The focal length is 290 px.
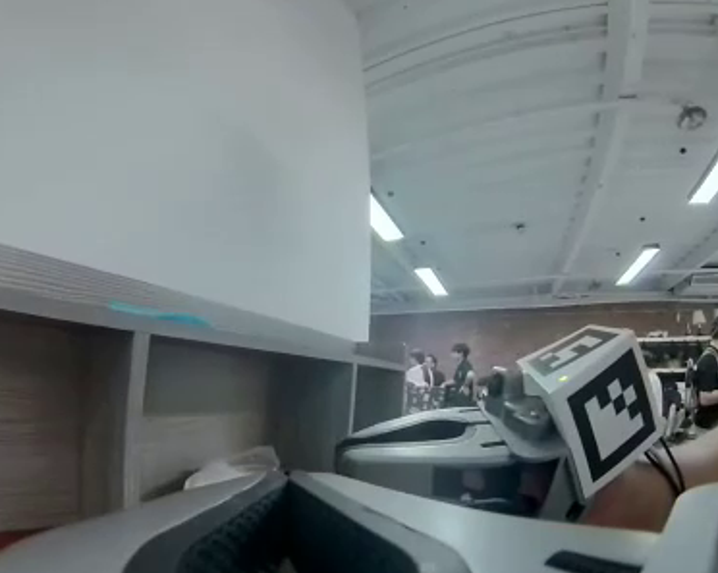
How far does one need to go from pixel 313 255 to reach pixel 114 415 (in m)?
0.491

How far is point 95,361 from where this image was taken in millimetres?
177

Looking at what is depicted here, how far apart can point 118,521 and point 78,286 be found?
0.854 ft

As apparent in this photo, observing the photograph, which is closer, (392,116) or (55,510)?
(55,510)

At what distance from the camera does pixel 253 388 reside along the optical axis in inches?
15.97

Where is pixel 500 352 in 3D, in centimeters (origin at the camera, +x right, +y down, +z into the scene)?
(230.9, 99.4, 460.7)

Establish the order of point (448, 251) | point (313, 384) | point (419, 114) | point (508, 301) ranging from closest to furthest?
point (313, 384)
point (419, 114)
point (448, 251)
point (508, 301)

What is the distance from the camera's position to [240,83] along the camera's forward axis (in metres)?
0.454

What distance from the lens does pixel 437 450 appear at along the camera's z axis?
160 mm

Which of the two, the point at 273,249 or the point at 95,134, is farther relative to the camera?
the point at 273,249

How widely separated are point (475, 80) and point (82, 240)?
2182 millimetres

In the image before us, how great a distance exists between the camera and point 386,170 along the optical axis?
8.534 ft

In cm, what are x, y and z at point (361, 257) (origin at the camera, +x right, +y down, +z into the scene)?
(0.9, -8.1, 82.9)

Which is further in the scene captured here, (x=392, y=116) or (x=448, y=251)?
(x=448, y=251)

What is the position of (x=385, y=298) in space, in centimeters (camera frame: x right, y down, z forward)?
(42.2, 18.3, 477.8)

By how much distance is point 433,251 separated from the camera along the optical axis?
13.500 ft

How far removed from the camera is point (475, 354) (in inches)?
183.62

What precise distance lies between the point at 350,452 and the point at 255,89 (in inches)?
24.13

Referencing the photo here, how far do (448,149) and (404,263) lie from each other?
2.019 m

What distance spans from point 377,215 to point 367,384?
191.0 centimetres

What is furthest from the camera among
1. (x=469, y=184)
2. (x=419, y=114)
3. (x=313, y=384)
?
(x=469, y=184)

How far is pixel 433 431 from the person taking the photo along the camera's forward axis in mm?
210

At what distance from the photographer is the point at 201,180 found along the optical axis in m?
0.361
